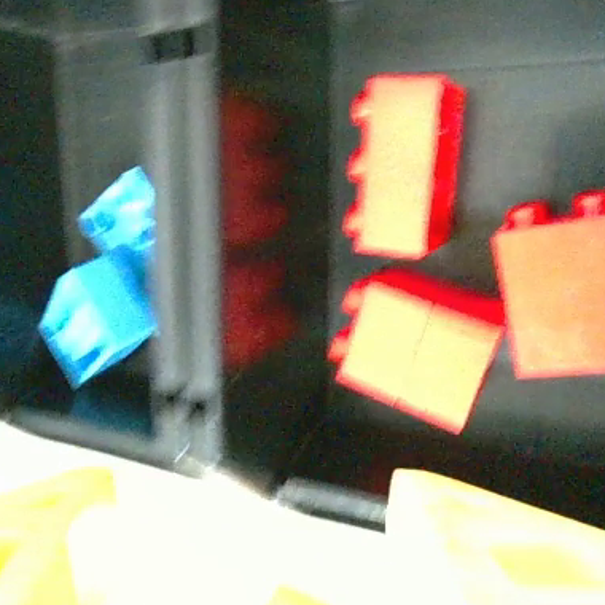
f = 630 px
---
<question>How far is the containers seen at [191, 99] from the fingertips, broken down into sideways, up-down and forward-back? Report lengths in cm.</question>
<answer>That's 1 cm left, 4 cm up and 8 cm forward.</answer>
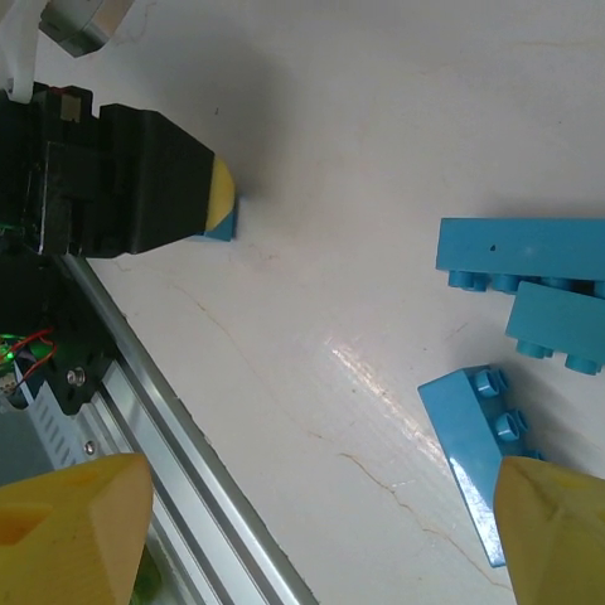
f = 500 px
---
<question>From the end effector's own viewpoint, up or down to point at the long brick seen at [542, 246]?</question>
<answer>Move up in the image.</answer>
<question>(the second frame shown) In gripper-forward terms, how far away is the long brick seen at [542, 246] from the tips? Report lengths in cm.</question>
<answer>The long brick seen at [542, 246] is 8 cm ahead.</answer>
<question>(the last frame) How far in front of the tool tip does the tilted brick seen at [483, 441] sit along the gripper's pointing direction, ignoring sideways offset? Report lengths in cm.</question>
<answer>Roughly 6 cm ahead of the tips.</answer>
